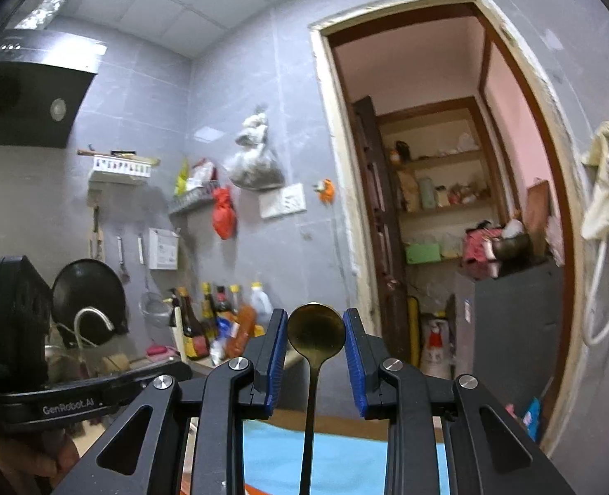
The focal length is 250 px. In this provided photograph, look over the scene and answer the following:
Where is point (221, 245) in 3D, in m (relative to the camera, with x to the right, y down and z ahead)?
(-0.337, -0.007, 0.992)

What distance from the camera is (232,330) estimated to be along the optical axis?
799 millimetres

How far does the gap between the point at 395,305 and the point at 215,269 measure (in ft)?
3.40

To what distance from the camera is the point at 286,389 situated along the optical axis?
2.804 ft

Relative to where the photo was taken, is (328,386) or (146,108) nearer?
(328,386)

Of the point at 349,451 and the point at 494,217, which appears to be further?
the point at 494,217

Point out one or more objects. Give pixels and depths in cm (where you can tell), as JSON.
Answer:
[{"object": "cloth", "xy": [347, 457], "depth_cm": 28.1}, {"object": "dark golden spoon", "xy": [316, 337], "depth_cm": 11.6}, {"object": "black wok", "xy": [87, 300]}]

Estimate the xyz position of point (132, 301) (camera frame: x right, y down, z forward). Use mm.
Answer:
(-675, 210, 810)

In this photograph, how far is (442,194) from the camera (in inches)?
67.41

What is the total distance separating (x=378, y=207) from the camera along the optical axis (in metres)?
1.49

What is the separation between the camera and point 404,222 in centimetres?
191.6

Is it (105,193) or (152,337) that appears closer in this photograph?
(105,193)

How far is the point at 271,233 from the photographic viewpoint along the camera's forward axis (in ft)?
2.83

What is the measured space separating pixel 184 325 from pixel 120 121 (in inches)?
35.98

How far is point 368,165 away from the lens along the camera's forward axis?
1.50 m

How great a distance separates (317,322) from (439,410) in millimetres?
70

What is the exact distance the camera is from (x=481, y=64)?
3.278ft

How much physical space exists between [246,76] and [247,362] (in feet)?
3.85
